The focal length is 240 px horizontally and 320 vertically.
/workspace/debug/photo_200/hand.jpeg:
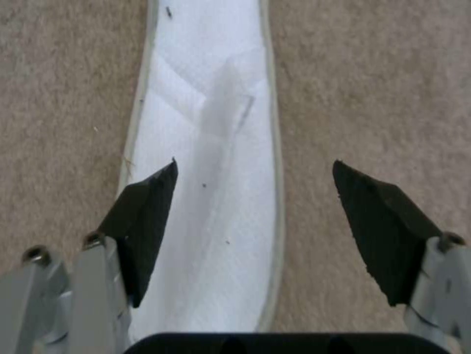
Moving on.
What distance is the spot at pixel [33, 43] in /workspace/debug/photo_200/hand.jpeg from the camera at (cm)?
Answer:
Roughly 15.8 cm.
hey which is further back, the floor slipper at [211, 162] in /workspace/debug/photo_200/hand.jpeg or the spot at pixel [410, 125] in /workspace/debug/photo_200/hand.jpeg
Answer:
The spot at pixel [410, 125] in /workspace/debug/photo_200/hand.jpeg.
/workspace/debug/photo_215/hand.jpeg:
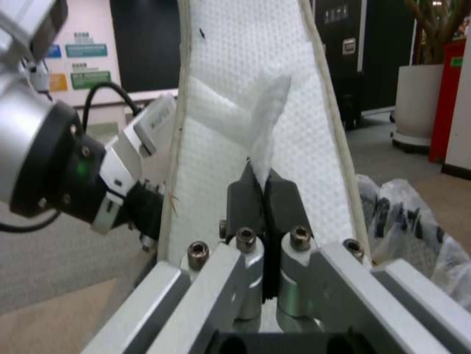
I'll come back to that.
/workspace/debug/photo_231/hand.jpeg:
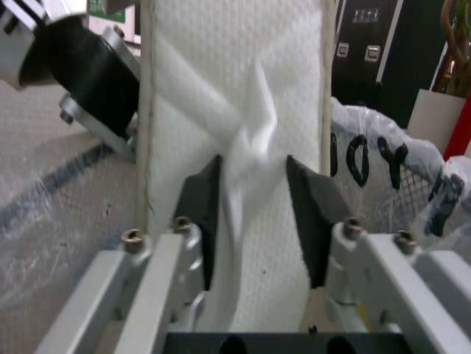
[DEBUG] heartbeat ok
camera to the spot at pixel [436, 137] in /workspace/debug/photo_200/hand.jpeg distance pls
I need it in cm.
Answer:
Roughly 19.6 cm.
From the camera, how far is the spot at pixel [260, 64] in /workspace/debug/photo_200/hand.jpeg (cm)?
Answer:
Roughly 17.3 cm.
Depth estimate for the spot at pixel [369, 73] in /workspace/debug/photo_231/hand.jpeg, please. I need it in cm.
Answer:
Roughly 226.6 cm.
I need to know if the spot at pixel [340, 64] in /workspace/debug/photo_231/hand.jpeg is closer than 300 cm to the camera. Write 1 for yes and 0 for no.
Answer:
1
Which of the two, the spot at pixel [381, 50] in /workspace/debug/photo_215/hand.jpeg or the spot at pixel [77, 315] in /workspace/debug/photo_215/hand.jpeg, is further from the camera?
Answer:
The spot at pixel [381, 50] in /workspace/debug/photo_215/hand.jpeg.
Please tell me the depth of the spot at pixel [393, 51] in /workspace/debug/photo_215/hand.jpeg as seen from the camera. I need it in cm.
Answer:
Roughly 238.4 cm.
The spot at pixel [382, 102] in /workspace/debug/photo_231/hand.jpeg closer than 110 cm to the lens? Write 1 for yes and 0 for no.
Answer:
0
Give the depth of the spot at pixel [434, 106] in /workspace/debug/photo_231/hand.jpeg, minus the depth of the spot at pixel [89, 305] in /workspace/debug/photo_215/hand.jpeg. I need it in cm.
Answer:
80.1 cm.
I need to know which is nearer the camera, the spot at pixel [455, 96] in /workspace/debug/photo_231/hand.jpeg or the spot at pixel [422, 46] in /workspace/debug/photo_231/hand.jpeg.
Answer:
The spot at pixel [455, 96] in /workspace/debug/photo_231/hand.jpeg.
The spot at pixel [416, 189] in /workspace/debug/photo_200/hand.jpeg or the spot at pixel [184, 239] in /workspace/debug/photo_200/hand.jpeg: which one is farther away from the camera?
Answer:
The spot at pixel [416, 189] in /workspace/debug/photo_200/hand.jpeg.
